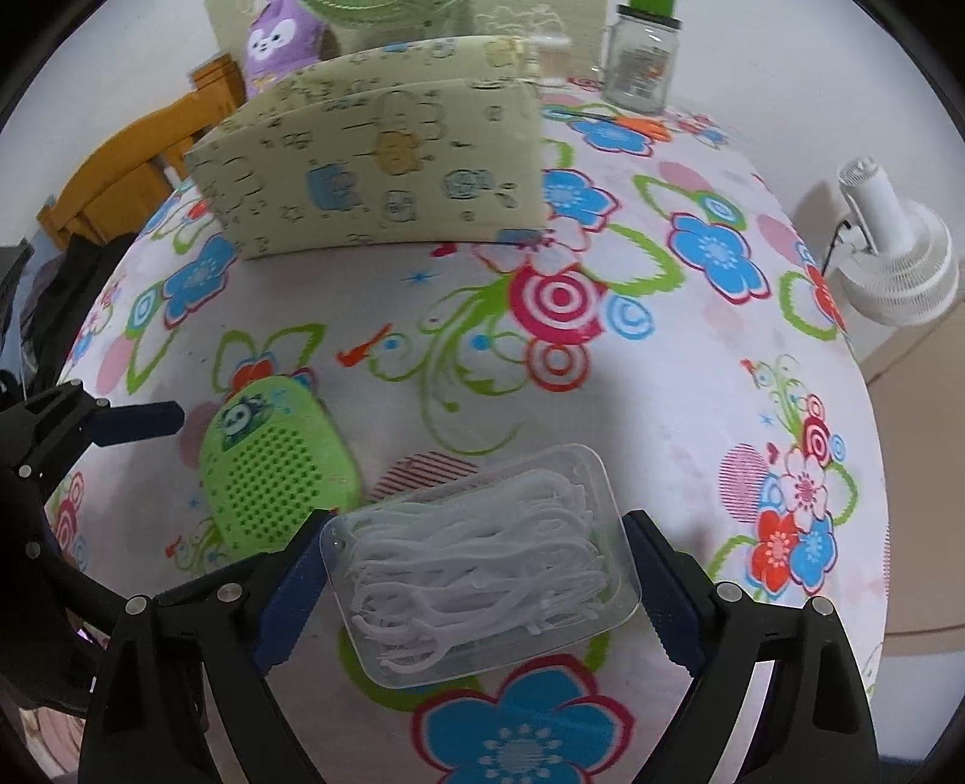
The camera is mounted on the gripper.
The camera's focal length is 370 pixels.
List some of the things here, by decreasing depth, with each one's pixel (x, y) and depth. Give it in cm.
orange scissors: [655, 129], 27.6 cm
green plastic toy: [272, 456], 14.3 cm

